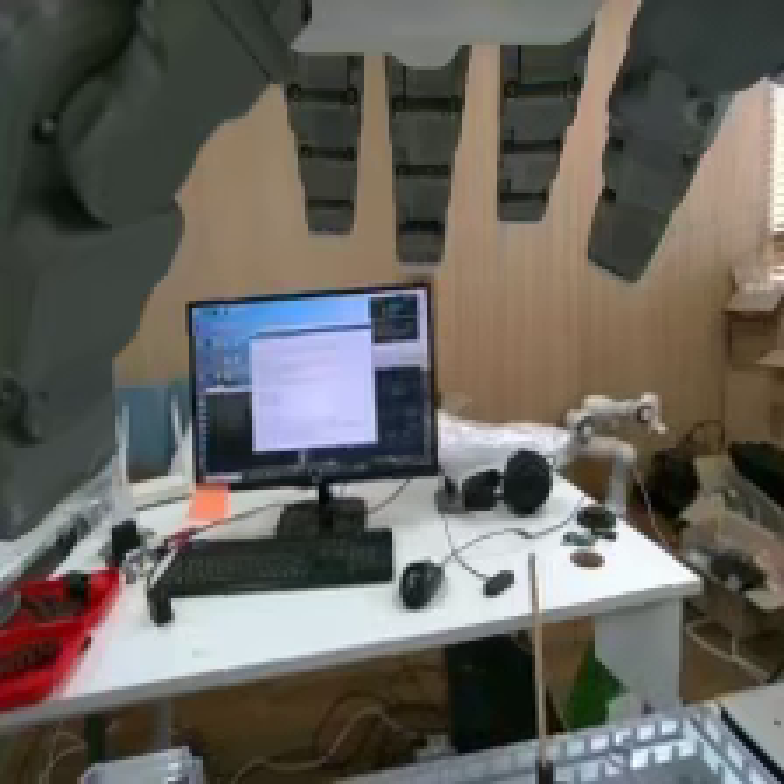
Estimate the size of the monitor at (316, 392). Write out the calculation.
Actual size ≈ 52.6 cm
Edges: (194, 402), (432, 383)
Size in the image = √((432 - 194)² + (402 - 383)²) = 239 px
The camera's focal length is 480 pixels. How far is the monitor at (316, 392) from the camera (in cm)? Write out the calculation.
Depth = focal length · actual size / size in the image = 480 · 52.6 / 239 = 105.6 cm
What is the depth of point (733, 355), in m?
3.045
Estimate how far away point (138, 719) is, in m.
1.599
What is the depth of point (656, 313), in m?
2.969
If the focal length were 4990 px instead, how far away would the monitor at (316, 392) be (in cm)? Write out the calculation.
Depth = focal length · actual size / size in the image = 4990 · 52.6 / 239 = 1098.2 cm
